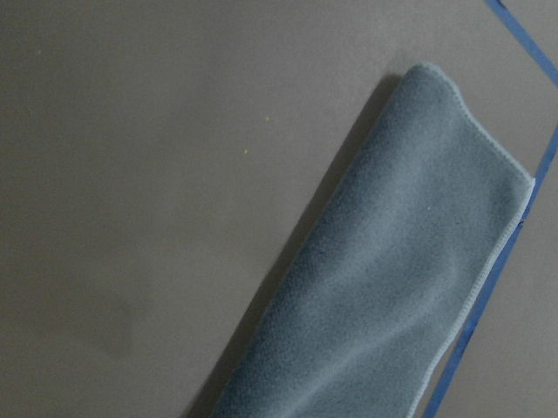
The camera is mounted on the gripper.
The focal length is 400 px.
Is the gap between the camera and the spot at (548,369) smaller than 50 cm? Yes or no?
Yes

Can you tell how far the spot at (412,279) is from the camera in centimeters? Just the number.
23.4

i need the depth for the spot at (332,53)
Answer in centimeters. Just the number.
21.4

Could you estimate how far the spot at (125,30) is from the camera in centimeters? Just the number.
17.3

